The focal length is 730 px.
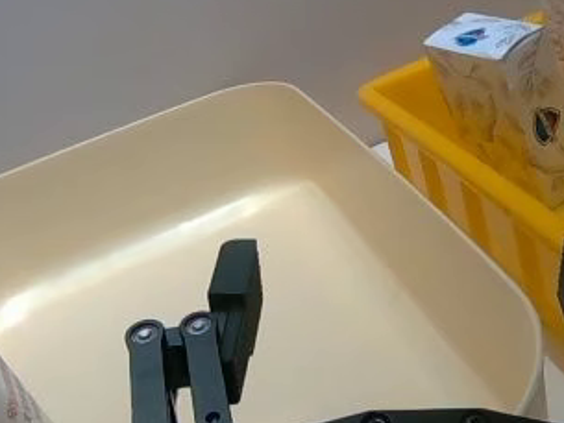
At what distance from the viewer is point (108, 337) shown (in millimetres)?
425

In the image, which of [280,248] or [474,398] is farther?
[280,248]

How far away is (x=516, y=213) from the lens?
0.274m

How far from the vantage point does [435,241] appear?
0.933 ft

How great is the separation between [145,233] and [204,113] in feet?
0.284

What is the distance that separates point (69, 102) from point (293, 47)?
5.65 inches

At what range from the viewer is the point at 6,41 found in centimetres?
43.6

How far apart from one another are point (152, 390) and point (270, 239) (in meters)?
0.295

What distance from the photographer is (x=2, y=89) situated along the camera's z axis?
44.8 cm

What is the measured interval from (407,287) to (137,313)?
163mm

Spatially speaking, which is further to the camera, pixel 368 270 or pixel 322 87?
pixel 322 87

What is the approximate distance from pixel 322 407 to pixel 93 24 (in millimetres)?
263

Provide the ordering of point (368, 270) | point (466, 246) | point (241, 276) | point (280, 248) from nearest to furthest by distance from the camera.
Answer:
point (241, 276) < point (466, 246) < point (368, 270) < point (280, 248)

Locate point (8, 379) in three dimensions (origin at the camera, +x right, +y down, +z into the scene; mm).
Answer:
(-81, 50, 240)

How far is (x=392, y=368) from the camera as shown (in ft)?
1.081

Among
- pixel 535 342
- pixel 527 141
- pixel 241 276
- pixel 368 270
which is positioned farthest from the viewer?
pixel 368 270

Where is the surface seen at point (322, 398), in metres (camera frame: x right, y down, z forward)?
(0.019, 0.081, 0.330)

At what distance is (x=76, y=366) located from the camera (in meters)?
0.412

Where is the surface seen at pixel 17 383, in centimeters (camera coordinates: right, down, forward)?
(-8.1, 5.3, 24.8)

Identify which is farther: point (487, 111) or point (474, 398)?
point (487, 111)

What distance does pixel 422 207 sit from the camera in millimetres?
284

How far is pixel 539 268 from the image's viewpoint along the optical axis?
0.292m

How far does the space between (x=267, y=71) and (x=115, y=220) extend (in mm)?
136
